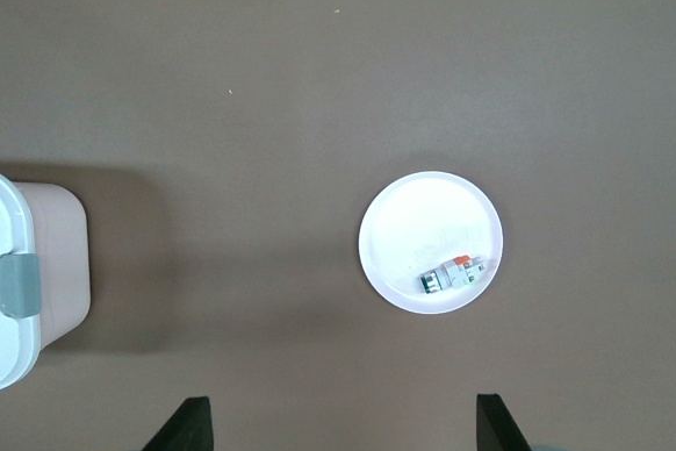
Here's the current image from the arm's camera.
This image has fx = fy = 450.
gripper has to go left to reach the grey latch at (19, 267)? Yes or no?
yes
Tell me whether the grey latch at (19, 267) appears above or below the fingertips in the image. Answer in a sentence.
In the image, the grey latch at (19, 267) is above the fingertips.
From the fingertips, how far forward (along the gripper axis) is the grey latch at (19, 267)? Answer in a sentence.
The grey latch at (19, 267) lies ahead of the gripper tips, along the gripper axis, by 11.2 inches.
